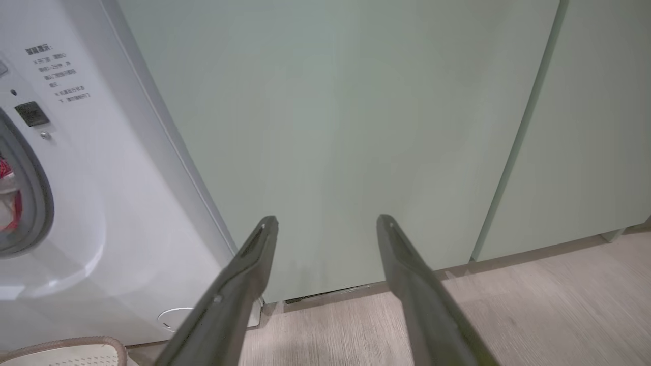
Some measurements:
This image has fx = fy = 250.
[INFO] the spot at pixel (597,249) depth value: 60.8cm.
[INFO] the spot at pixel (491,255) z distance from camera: 51.8cm.
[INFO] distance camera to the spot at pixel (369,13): 22.9cm.
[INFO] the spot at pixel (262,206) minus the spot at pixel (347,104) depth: 6.9cm.
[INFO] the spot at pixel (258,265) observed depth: 8.3cm.
